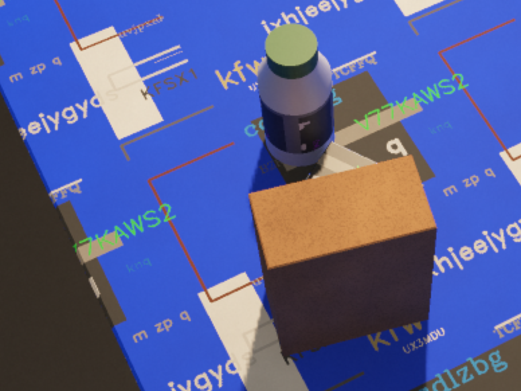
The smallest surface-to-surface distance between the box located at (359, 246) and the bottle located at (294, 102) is 7.7 cm.
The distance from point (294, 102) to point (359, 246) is 13.2 cm.
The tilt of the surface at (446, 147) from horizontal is 0 deg.
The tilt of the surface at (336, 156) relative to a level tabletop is 0 deg.
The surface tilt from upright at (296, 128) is 0 deg.
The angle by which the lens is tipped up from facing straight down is 30 deg.
